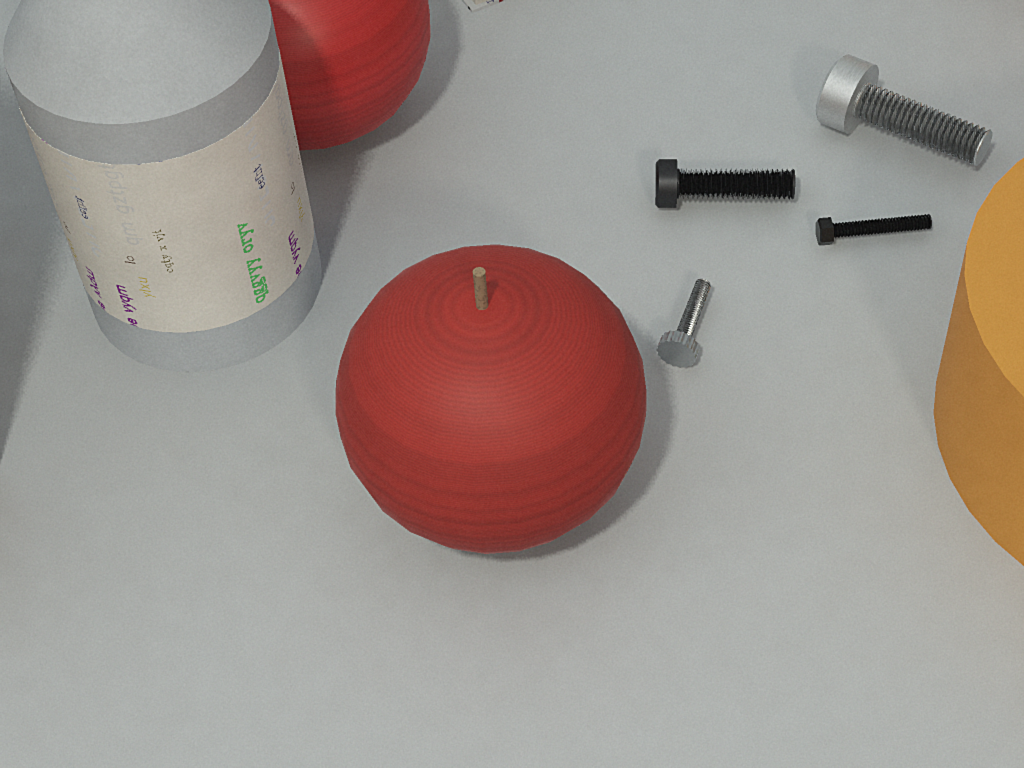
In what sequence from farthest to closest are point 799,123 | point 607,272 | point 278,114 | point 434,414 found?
point 799,123 → point 607,272 → point 278,114 → point 434,414

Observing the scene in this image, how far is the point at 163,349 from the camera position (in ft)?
1.401

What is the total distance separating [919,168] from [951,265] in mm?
34

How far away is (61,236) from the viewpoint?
46.3 centimetres

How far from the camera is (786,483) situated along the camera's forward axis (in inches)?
15.91

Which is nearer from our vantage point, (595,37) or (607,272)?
(607,272)

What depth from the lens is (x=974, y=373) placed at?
37.4cm

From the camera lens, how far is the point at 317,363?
1.419 feet

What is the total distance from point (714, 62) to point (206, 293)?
16.3cm

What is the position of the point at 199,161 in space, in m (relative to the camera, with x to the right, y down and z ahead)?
(-0.066, -0.047, 0.381)

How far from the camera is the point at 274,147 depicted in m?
0.398

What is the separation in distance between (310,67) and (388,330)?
100mm

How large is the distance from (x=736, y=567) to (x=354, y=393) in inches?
3.66

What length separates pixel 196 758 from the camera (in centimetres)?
36.9

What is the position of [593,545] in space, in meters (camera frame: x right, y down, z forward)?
(0.018, 0.036, 0.396)

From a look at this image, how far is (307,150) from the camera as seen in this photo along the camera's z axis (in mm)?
478

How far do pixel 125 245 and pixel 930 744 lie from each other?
20.3 centimetres

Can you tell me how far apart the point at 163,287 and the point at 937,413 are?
0.179 m

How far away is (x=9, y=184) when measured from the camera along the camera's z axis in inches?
18.71

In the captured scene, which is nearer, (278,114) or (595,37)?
(278,114)

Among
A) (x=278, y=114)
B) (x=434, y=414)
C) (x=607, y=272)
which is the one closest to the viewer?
(x=434, y=414)

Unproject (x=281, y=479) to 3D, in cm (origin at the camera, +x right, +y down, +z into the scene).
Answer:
(-5.3, 2.2, 41.2)
